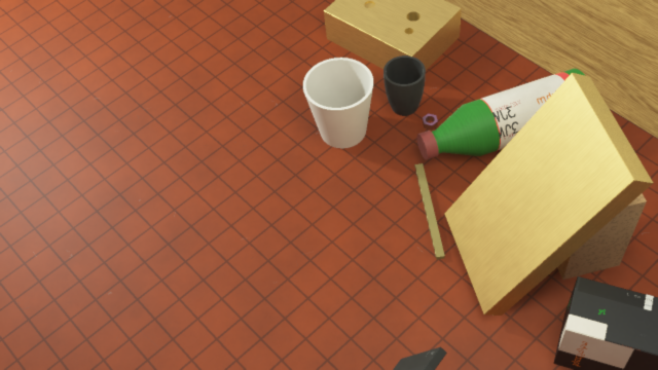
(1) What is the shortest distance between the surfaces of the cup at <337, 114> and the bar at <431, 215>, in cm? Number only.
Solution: 7.2
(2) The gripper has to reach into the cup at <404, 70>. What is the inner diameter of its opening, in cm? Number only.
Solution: 4.2
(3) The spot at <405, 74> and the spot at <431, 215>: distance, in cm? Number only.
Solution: 18.3
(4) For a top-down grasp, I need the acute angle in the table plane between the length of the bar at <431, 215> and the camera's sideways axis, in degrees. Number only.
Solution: 83
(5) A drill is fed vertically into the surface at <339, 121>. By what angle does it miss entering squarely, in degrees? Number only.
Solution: 82
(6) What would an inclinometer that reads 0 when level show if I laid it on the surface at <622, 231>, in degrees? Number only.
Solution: 90
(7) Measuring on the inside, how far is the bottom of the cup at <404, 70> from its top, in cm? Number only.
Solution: 5.8
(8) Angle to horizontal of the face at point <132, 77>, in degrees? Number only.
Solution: 0
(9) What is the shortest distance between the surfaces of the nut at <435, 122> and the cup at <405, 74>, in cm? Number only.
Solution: 1.4
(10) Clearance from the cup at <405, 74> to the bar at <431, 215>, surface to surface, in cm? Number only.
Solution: 7.3
